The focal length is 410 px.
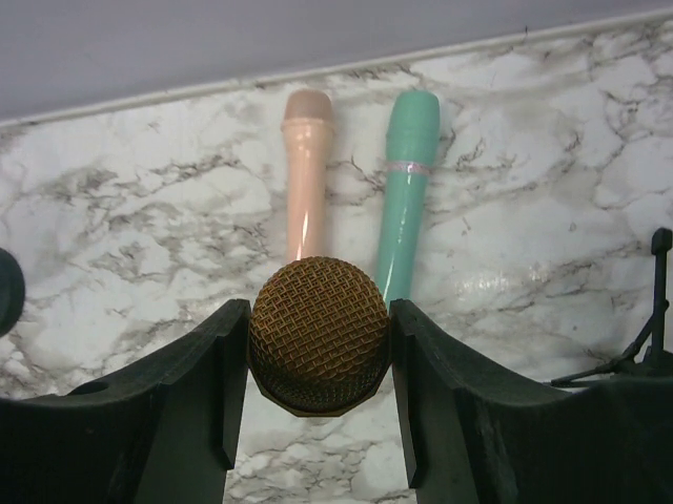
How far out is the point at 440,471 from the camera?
0.084 meters

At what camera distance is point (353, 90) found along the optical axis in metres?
0.395

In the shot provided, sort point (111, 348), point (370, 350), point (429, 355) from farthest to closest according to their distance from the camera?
point (111, 348) > point (370, 350) > point (429, 355)

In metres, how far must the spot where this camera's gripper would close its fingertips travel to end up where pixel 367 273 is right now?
0.235

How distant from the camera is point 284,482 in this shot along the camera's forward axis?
1.272ft

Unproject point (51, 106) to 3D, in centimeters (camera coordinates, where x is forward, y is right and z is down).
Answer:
(46.3, -32.7, -16.8)

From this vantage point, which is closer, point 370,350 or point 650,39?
point 370,350

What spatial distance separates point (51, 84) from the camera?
41.6 cm

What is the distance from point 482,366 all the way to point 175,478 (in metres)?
0.064

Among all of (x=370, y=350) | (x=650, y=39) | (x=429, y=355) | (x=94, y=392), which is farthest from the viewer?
(x=650, y=39)

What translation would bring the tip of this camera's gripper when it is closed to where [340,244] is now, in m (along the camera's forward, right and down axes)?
(0.240, 0.007, -0.029)

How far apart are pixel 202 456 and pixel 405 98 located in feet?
1.057

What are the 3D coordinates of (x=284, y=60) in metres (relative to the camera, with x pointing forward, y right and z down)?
(0.399, -0.053, -0.189)

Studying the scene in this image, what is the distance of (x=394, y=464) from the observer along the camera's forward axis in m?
0.368

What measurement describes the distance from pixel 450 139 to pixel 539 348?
7.81 inches

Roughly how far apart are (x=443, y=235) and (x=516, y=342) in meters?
0.111

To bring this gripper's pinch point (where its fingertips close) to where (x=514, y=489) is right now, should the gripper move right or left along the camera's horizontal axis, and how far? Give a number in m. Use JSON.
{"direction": "right", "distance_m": 0.030}

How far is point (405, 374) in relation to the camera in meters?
0.121

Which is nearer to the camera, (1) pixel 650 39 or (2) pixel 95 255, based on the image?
(1) pixel 650 39

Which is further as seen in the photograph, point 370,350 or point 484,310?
point 484,310

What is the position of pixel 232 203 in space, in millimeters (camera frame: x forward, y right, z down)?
(414, -107, -51)

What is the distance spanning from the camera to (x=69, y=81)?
16.30 inches

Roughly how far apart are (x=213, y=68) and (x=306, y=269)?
0.347 metres

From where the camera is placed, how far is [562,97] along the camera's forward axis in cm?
35.6

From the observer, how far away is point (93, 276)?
17.47 inches

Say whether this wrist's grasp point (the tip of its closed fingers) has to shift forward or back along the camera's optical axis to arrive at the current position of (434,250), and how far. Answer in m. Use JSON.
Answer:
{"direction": "forward", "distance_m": 0.222}

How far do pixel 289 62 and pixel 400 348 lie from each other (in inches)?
14.11
